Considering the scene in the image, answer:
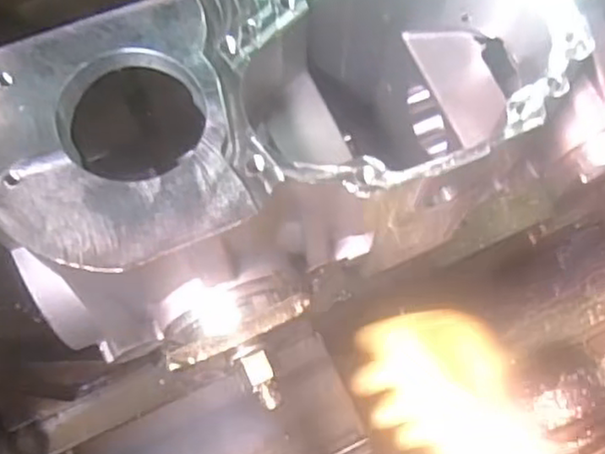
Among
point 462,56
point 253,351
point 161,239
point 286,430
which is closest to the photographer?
point 161,239

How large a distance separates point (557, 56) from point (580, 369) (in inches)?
29.86

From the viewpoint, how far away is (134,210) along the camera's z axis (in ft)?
1.15

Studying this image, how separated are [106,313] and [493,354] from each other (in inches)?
9.15

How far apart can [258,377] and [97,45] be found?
202 mm

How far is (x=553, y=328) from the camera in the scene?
3.341ft

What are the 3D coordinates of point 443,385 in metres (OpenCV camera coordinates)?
(0.083, 0.094, 0.387)

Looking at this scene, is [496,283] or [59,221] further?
[496,283]

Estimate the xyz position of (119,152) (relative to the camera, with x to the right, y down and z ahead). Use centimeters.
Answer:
(-16.3, -6.5, 64.0)

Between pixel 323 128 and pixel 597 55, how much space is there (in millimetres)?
181

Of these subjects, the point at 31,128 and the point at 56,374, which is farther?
the point at 56,374

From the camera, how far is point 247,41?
1.274 feet

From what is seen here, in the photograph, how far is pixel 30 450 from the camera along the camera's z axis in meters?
0.73

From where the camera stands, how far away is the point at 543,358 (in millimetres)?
1004

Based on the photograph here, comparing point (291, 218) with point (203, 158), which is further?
point (291, 218)

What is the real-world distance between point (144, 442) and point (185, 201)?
0.71m

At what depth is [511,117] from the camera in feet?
1.24

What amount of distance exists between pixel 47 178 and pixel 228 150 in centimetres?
8.9

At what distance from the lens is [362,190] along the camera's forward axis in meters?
0.36

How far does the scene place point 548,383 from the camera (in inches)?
39.18

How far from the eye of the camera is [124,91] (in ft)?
2.12

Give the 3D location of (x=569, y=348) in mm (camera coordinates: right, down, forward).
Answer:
(417, 190, 1012)

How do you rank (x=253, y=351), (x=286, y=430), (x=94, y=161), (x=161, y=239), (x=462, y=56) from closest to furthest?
1. (x=161, y=239)
2. (x=253, y=351)
3. (x=462, y=56)
4. (x=94, y=161)
5. (x=286, y=430)
